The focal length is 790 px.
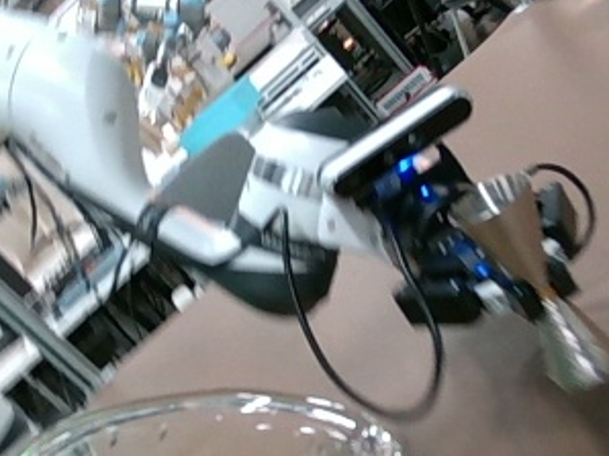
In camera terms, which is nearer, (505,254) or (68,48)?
(505,254)

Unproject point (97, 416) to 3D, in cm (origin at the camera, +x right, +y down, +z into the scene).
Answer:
(-5.0, 4.5, 18.9)

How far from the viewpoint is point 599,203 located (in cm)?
75.6

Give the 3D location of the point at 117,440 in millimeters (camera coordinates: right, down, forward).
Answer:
(-41, 47, 173)

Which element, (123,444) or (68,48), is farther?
(68,48)

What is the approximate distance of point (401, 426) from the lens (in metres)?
0.708

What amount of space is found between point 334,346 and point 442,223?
447mm

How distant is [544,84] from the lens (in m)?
1.097

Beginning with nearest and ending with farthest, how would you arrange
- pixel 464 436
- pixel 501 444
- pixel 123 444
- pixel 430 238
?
1. pixel 123 444
2. pixel 430 238
3. pixel 501 444
4. pixel 464 436

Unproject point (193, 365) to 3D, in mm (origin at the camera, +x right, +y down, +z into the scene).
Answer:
(-183, 226, 1297)

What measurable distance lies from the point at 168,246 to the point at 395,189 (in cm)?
19.8

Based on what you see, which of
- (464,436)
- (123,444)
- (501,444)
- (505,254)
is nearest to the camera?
(123,444)

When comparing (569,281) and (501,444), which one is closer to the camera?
(569,281)

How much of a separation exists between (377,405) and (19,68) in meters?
0.451

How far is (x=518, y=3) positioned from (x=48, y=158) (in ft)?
3.528

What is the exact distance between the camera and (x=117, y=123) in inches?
25.77

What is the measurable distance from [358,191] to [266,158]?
9.3 centimetres

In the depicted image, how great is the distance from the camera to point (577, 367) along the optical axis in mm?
487

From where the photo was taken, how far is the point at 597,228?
0.728 m

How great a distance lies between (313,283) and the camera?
0.616 metres

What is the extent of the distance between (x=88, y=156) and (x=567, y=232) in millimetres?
371

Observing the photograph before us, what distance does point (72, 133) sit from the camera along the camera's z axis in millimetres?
644

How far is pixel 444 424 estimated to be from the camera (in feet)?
2.181
